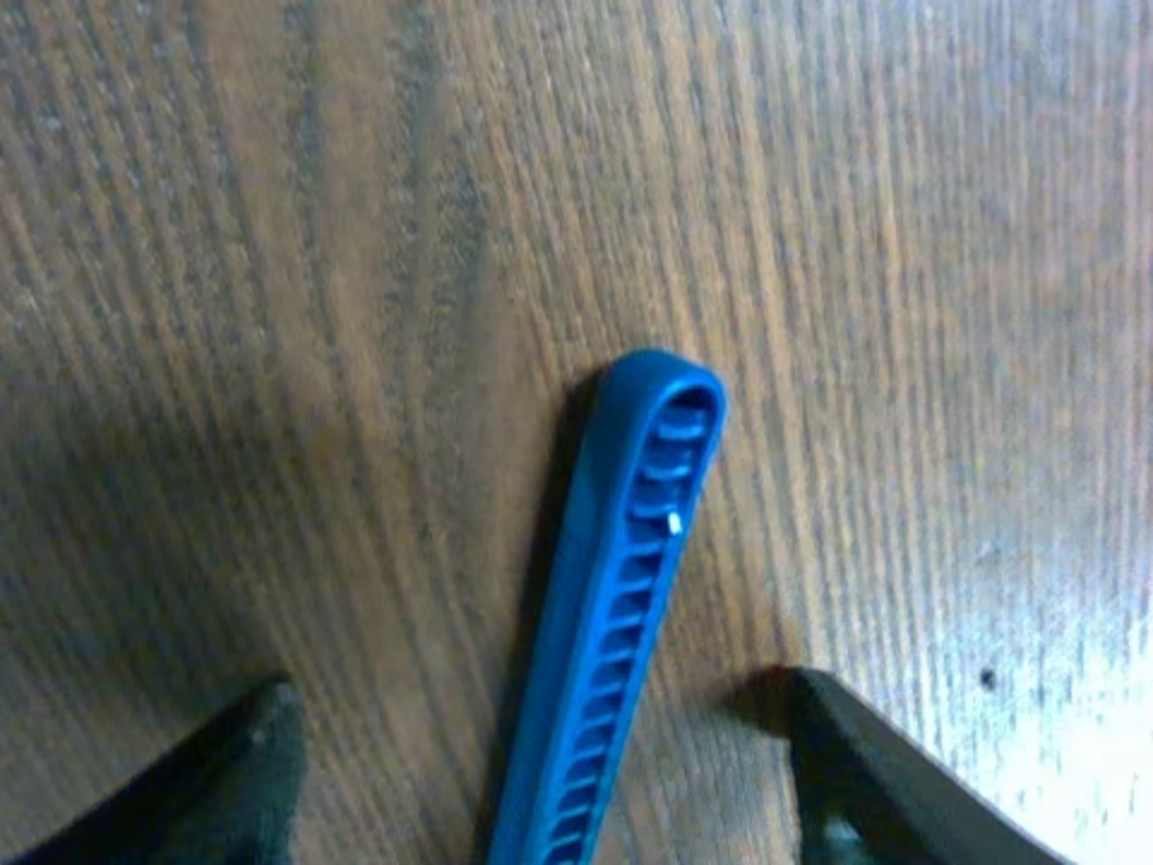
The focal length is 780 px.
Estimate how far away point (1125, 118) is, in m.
0.077
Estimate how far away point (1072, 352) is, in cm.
8.5
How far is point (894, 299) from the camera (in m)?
0.083
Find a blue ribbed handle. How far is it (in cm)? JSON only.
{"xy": [659, 412], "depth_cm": 7.6}
